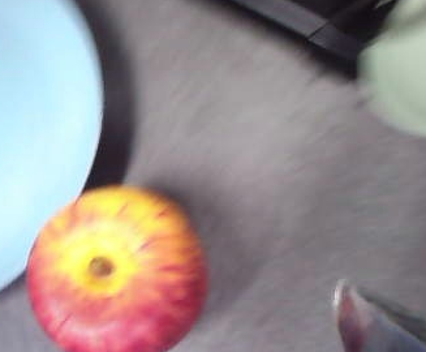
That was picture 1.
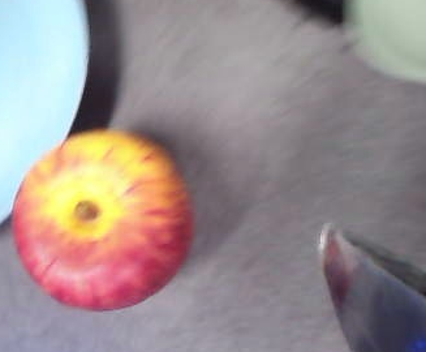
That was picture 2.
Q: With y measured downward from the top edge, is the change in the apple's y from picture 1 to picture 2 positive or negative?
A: negative
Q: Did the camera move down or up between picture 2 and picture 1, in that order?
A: up
